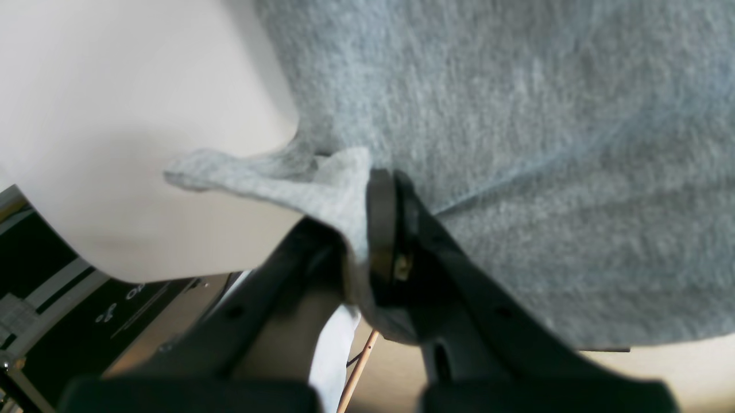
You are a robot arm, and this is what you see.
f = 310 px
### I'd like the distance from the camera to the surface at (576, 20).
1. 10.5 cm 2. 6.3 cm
1. 10.5 cm

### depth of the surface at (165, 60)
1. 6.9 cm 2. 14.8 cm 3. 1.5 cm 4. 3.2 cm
2. 14.8 cm

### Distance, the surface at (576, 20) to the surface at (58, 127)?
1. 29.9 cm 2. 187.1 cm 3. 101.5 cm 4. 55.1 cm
1. 29.9 cm

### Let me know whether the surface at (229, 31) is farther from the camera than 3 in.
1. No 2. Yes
2. Yes

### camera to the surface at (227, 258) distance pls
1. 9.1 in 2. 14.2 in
1. 9.1 in

